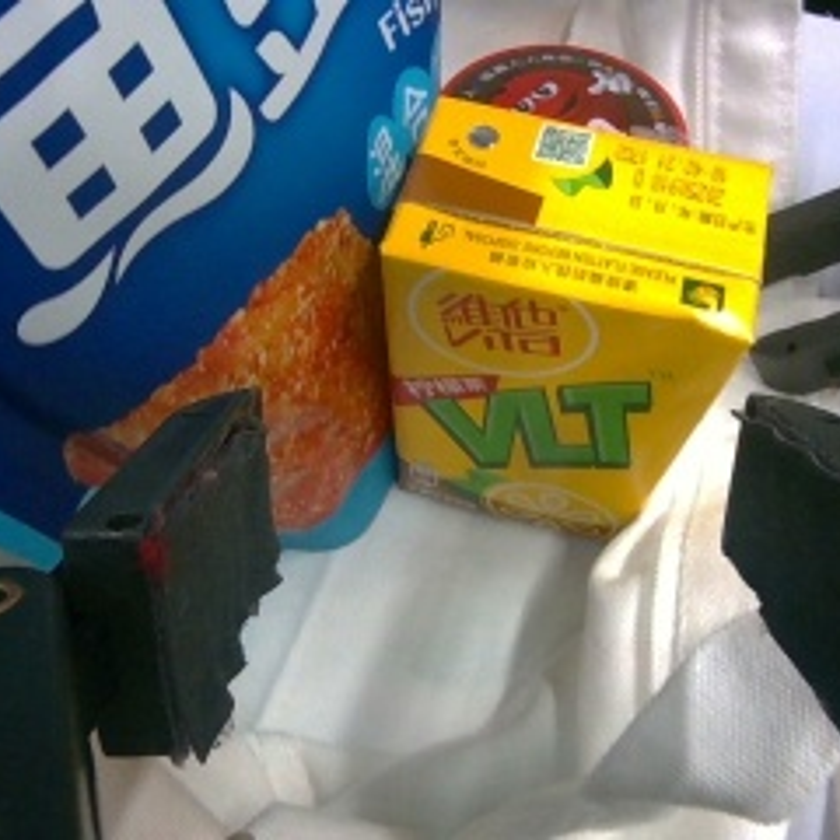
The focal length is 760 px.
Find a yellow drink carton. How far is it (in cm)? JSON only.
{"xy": [572, 341], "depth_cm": 13.5}
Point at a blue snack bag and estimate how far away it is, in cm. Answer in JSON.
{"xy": [40, 211], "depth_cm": 8.6}
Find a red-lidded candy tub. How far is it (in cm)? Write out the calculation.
Location: (565, 89)
Edge pixels: (466, 63), (675, 105)
Span in the image = √((675 − 466)² + (105 − 63)²) = 213 px
Actual span ≈ 5.5 cm
Depth = focal length × actual span / span in the image = 760 × 5.5 / 213 = 19.6 cm
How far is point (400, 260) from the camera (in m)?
0.128
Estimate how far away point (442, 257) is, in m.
0.127
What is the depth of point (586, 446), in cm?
16.5
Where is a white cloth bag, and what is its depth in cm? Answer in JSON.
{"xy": [460, 701], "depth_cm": 19.6}
